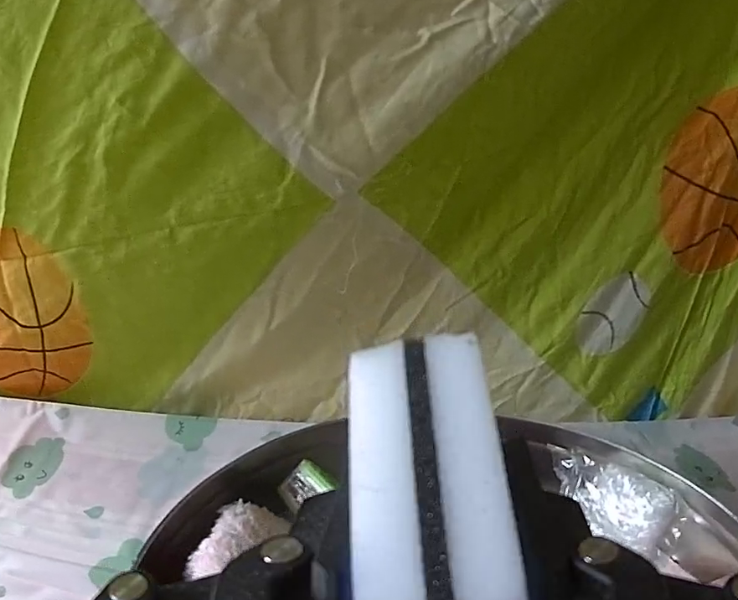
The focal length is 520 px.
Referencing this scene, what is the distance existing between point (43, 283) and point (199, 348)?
12.5 centimetres

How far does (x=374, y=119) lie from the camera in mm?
289

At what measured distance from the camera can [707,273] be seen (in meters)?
0.35

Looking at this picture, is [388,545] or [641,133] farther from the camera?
[641,133]

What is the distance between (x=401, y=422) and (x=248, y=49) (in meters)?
0.25

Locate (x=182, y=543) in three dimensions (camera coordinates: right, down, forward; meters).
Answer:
(-0.079, 0.096, 0.182)

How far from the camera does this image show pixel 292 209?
0.31m

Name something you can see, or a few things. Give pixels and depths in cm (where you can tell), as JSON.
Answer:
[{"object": "round metal basin", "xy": [697, 503], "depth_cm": 20.7}, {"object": "pale fluffy cloth", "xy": [232, 540]}, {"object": "clear plastic bag", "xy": [613, 499]}]

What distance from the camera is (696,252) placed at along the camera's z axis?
13.64 inches

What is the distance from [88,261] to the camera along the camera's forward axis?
0.988ft

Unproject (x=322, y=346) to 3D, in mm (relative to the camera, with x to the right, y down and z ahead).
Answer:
(-34, 33, 367)

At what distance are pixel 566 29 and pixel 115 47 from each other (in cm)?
27.8

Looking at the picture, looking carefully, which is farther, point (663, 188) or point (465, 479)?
point (663, 188)

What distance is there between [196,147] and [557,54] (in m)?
0.23

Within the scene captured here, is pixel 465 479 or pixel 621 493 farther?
pixel 621 493

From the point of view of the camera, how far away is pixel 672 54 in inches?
11.73

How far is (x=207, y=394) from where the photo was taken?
37.2cm

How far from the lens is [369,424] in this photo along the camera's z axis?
0.09 m
